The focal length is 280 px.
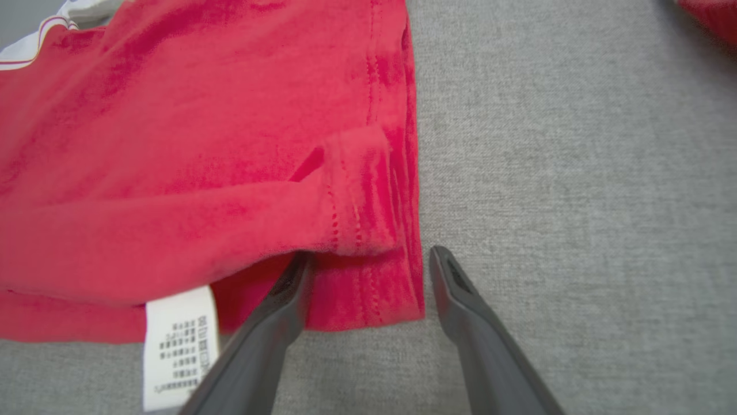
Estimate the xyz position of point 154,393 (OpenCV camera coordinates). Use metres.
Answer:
(-0.056, 0.049, 0.073)

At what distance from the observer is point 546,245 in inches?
3.50

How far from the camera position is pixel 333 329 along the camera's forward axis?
0.302 feet

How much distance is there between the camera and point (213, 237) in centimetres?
8.6

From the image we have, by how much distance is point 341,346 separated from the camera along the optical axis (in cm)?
9.1

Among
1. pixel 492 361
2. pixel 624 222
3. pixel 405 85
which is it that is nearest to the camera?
pixel 492 361

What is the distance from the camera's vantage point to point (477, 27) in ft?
0.419

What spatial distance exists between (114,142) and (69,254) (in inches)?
2.51

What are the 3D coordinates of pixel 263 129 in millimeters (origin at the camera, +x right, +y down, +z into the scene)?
(-44, -33, 122)

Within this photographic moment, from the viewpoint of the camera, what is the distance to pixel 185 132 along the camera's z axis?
12.7 cm

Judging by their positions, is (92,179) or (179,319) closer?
(179,319)

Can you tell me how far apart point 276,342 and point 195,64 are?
0.149 metres

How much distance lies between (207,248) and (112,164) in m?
0.090

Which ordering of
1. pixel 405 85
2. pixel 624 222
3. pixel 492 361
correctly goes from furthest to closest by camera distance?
pixel 405 85
pixel 624 222
pixel 492 361

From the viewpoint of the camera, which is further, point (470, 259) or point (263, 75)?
point (263, 75)

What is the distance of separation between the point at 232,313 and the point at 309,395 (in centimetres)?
3.7

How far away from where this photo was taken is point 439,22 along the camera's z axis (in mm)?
134

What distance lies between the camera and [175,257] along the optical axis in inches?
3.40

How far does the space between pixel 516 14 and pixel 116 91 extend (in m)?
0.208

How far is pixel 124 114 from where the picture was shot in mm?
141

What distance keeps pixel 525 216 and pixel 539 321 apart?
0.107ft

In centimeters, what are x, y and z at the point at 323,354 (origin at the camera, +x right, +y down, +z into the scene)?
(-1.4, 4.7, 9.1)

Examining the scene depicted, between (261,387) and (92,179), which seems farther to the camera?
(92,179)
